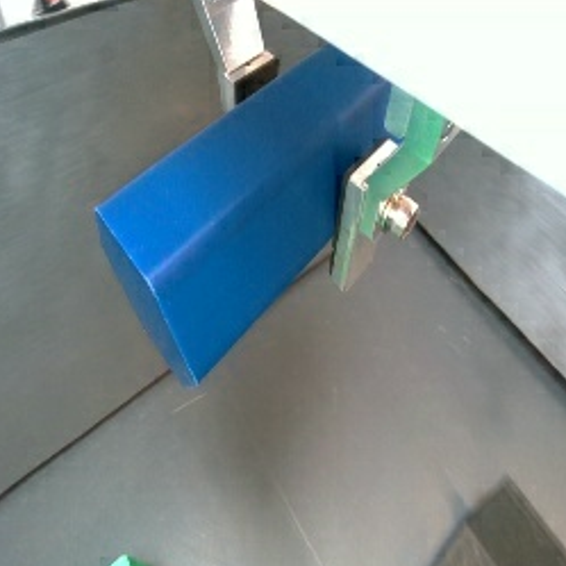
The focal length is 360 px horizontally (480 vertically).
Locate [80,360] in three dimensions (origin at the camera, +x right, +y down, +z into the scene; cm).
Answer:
(-15.4, 4.4, 26.5)

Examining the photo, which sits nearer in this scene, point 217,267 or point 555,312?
point 217,267

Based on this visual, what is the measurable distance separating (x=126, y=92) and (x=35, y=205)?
0.291 feet

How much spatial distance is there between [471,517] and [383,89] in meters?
0.244

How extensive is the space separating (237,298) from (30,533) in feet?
0.797

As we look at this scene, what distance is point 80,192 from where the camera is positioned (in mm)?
254

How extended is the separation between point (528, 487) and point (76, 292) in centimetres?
37.0

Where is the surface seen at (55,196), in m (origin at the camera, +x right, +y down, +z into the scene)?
(-0.161, -0.046, 0.247)

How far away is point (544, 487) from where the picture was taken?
0.941 ft

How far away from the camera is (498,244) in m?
0.356

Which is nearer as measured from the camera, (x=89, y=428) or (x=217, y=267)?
(x=217, y=267)

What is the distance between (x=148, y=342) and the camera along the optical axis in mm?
288

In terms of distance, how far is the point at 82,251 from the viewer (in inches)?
10.16

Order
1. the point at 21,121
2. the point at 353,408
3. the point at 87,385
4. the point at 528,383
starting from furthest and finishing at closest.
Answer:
the point at 528,383
the point at 353,408
the point at 87,385
the point at 21,121

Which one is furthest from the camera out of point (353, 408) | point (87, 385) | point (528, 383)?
point (528, 383)

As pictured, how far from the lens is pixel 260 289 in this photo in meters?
0.127

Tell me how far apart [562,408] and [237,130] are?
0.353 meters

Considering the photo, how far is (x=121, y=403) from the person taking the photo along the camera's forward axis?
0.282m

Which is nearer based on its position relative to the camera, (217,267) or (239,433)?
(217,267)

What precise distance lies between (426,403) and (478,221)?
0.157m

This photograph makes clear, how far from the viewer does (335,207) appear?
0.471 feet

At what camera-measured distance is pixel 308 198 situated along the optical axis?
0.420 feet

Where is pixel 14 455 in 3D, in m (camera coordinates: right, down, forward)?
(-0.194, 0.094, 0.249)
